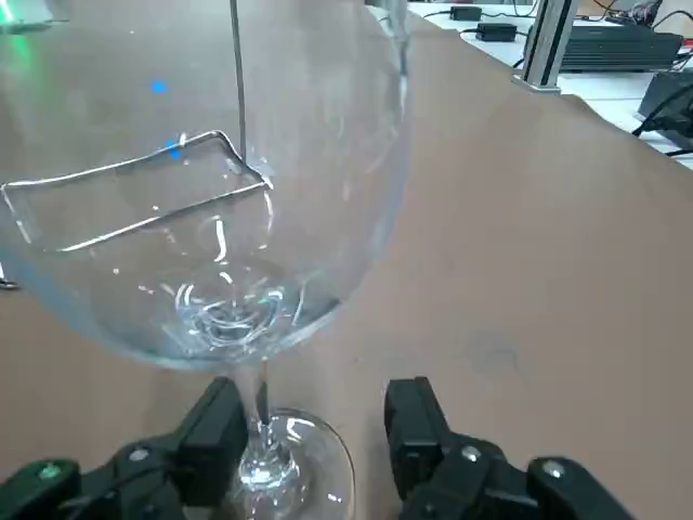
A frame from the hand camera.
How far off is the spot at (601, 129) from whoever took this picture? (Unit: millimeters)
The spot at (601, 129) sits about 505mm away.
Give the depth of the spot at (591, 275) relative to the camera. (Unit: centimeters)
About 28.2cm.
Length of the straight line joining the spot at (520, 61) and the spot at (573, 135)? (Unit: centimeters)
My estimate is 38.4cm.
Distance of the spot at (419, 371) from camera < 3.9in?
No
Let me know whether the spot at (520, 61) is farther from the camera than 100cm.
No
